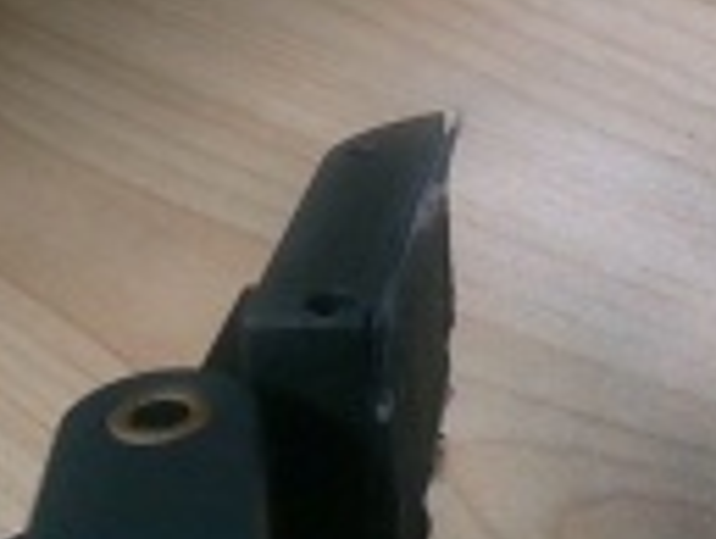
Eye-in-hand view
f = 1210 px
What's the as-the-crow-flies distance from point x=258, y=263 to point x=13, y=163? Answer in cm. No need to be exact.
Answer:
5
Camera-to-point x=502, y=297 range? Answer in cm. No need to be exact.
Answer:
15
What's the depth of point x=13, y=163 in this frame? Answer in cm. No need to be exact.
Answer:
19
